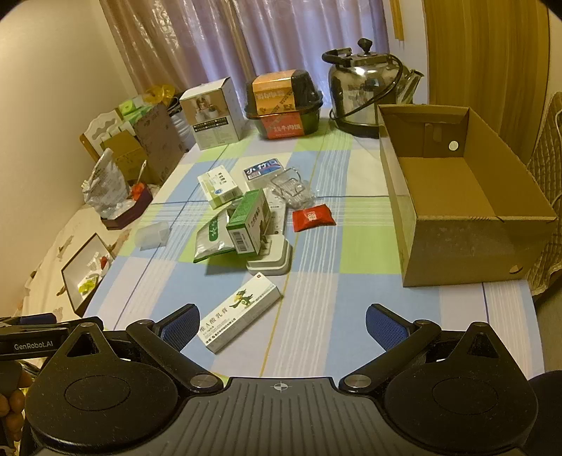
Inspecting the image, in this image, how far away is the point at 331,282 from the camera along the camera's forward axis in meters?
0.367

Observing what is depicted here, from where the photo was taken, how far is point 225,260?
440mm

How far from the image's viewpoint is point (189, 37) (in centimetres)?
125.3

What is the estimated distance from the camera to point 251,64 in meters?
1.351

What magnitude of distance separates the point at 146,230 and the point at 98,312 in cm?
20.3

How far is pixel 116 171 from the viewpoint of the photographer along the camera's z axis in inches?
44.44

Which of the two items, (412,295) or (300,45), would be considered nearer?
(412,295)

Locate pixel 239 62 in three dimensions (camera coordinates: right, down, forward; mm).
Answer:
(-254, -1128, 1352)

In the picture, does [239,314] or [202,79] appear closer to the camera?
[239,314]

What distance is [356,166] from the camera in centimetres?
53.4

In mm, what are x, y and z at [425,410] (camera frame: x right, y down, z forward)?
(31, 36, 42)

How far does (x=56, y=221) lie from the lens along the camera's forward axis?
1.272 m

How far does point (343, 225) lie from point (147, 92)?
1915 millimetres

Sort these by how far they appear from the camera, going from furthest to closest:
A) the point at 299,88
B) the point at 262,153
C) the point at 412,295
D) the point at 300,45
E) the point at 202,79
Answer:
the point at 202,79, the point at 300,45, the point at 262,153, the point at 299,88, the point at 412,295

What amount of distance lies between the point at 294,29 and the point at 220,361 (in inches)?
66.26

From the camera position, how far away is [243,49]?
1269 mm

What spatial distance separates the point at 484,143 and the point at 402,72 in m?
0.256

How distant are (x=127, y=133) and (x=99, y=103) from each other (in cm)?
86.1

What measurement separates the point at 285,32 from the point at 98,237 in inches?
59.12

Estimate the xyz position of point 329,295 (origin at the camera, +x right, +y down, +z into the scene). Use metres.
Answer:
(0.068, 0.072, 0.354)

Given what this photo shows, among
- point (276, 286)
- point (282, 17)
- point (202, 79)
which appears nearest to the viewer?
point (276, 286)

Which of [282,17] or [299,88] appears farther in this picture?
[282,17]

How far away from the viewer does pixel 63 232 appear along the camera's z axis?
129.5cm
